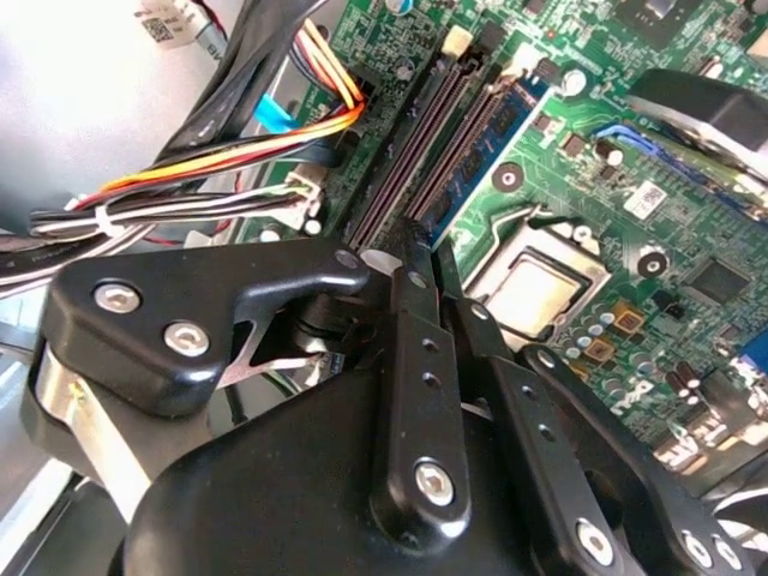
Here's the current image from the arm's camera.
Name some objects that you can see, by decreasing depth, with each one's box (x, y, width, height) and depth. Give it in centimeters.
- green motherboard: [324, 0, 444, 493], 20.2 cm
- blue RAM module: [420, 77, 131, 171], 15.1 cm
- blue wire: [254, 95, 45, 38], 13.5 cm
- black cable bundle: [0, 0, 332, 298], 10.0 cm

